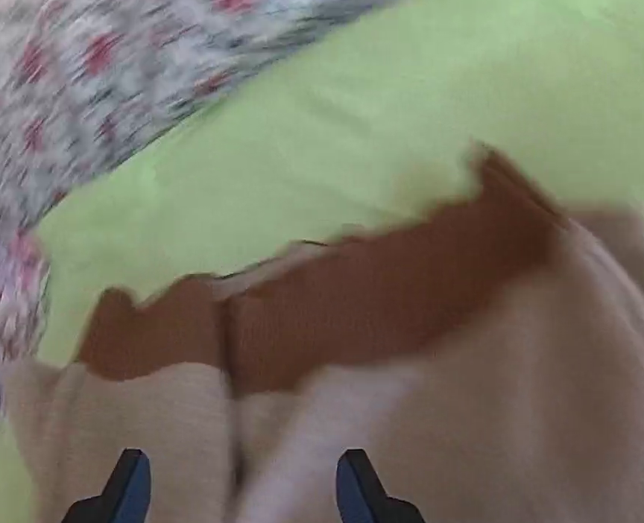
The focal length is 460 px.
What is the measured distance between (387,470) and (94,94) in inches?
17.20

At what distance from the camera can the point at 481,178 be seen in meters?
0.223

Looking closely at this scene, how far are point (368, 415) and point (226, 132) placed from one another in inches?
11.92

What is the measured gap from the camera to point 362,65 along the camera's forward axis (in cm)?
32.9

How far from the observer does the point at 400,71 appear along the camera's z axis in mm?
314

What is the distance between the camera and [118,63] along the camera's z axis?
1.243 feet

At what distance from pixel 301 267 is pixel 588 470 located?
20.1 cm

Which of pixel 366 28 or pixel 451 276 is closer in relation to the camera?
pixel 451 276

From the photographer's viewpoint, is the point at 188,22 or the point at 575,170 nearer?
the point at 575,170

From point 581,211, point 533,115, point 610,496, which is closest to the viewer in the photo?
point 610,496

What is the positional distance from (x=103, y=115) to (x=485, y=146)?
1.240ft

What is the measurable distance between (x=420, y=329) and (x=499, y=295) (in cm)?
4.1

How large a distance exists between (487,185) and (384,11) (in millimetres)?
183

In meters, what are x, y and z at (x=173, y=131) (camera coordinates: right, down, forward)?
(-0.149, -0.141, 0.450)

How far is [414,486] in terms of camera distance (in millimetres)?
159

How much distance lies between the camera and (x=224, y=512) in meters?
0.173

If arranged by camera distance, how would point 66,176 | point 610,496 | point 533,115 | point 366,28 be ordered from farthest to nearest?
point 66,176, point 366,28, point 533,115, point 610,496

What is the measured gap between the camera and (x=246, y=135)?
0.392 m

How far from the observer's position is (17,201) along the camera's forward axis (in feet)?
1.744

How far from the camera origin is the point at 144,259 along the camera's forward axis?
43.2 centimetres

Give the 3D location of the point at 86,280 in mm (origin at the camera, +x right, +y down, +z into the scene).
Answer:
(-266, 15, 474)

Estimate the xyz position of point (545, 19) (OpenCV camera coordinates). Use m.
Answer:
(0.159, -0.170, 0.257)

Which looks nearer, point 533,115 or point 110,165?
point 533,115
